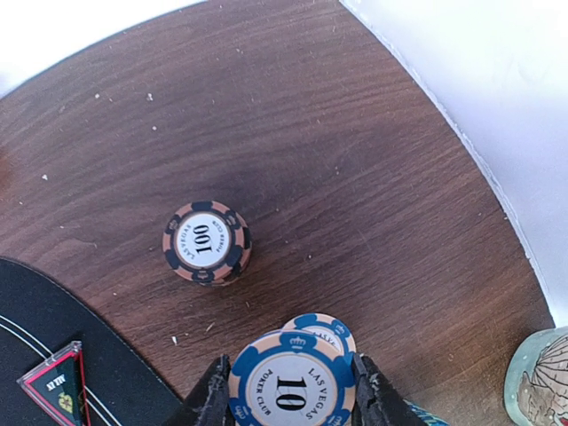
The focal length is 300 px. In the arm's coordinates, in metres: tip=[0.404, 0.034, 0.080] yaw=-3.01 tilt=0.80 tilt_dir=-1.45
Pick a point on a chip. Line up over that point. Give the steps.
Chip: pixel (290, 377)
Spot straight below the gripper: (293, 372)
Error right in the picture ≈ -0.001 m
Error up in the picture ≈ -0.001 m
Picture right, in the arm's axes = (cos(yaw), sin(yaw)) = (cos(-3.01), sin(-3.01)) = (-0.991, -0.131)
Picture up, in the arm's axes = (-sin(yaw), cos(yaw)) = (0.131, -0.991)
Move = error right × picture right + error up × picture up = -0.001 × (-0.991, -0.131) + (-0.001) × (0.131, -0.991) = (0.001, 0.001) m
New position = tip + move = (0.404, 0.034) + (0.001, 0.001) = (0.405, 0.035) m
Length of the move = √(0.001² + 0.001²) = 0.001 m
Lined up already (within 0.02 m)? 0.001 < 0.02, so yes
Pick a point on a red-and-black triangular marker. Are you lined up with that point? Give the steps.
Red-and-black triangular marker: pixel (54, 383)
Spot straight below the gripper: (293, 372)
Error right in the picture ≈ -0.154 m
Error up in the picture ≈ -0.037 m
Picture right, in the arm's axes = (cos(yaw), sin(yaw)) = (cos(-3.01), sin(-3.01)) = (-0.991, -0.131)
Picture up, in the arm's axes = (-sin(yaw), cos(yaw)) = (0.131, -0.991)
Move = error right × picture right + error up × picture up = -0.154 × (-0.991, -0.131) + (-0.037) × (0.131, -0.991) = (0.148, 0.057) m
New position = tip + move = (0.404, 0.034) + (0.148, 0.057) = (0.552, 0.091) m
Length of the move = √(0.148² + 0.057²) = 0.159 m
Lined up (within 0.02 m)? 0.159 ≥ 0.02, so no
